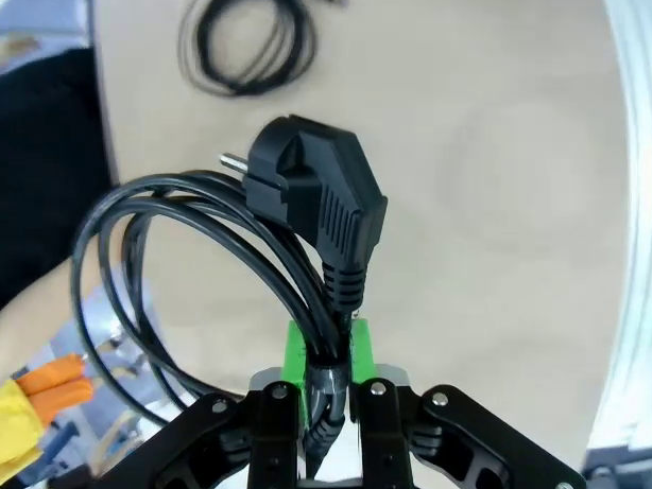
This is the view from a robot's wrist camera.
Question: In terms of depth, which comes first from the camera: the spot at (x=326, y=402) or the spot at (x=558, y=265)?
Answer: the spot at (x=326, y=402)

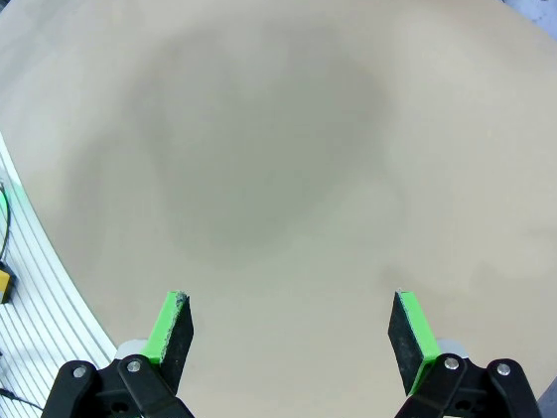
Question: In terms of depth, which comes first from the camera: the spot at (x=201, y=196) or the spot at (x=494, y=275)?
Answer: the spot at (x=494, y=275)

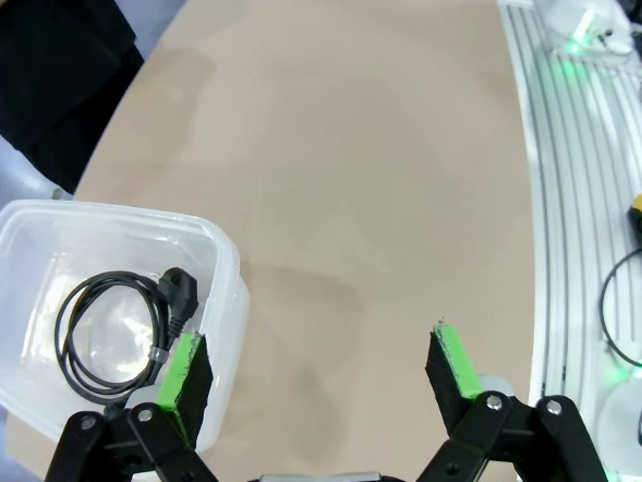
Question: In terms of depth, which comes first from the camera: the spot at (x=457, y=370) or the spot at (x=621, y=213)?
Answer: the spot at (x=457, y=370)

